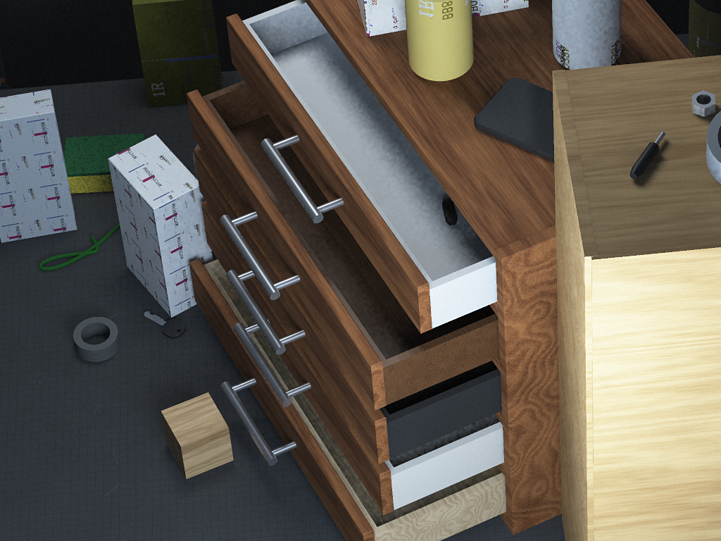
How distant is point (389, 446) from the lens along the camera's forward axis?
2.854 meters

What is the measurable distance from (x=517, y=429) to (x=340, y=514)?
21.5 cm

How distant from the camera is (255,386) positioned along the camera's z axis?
312.2cm

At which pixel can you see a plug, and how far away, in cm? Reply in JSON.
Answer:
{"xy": [449, 211], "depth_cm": 284.8}

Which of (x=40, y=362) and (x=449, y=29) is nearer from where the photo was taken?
(x=449, y=29)

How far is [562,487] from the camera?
2.969 meters

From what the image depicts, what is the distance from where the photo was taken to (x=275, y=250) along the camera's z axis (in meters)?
2.924

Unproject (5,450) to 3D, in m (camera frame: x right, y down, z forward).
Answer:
(-0.374, 0.190, 3.131)

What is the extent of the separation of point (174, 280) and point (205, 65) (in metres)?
0.329

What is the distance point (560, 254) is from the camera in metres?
2.683

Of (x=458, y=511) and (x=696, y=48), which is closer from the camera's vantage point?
(x=458, y=511)

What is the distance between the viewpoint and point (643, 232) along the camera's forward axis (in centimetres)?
242.6

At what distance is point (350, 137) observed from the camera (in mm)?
2937

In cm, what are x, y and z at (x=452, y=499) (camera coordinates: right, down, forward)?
(9.2, 22.9, 296.4)

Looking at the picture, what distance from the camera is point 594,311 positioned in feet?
8.055

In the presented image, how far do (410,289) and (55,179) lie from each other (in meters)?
0.676

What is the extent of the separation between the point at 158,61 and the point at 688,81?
3.330 feet

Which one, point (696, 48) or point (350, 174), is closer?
point (350, 174)
